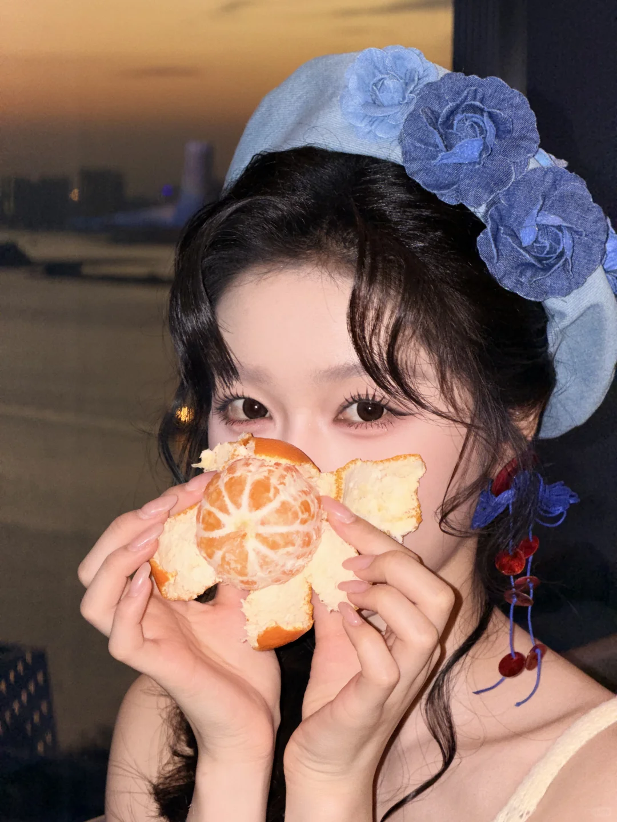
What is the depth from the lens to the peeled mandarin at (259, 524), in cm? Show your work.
Edge pixels: (255, 456), (255, 590)
Physical size across the view ≈ 6.3 cm
Size in the image = 590 − 456 = 134 px
Focal length ≈ 2380 px
Depth = focal length × physical size ÷ size in the image = 2380 × 6.3 ÷ 134 = 111.9 cm
